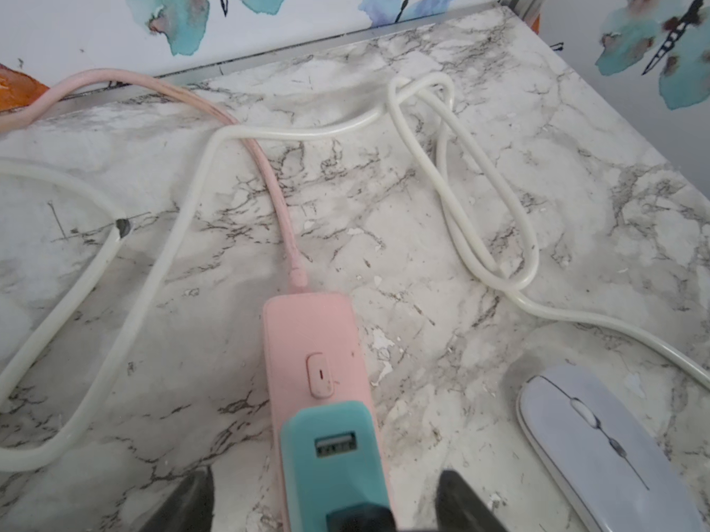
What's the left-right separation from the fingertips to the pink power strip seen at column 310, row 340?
3 mm to the left.
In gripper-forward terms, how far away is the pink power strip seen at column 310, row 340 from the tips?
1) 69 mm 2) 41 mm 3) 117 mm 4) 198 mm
1
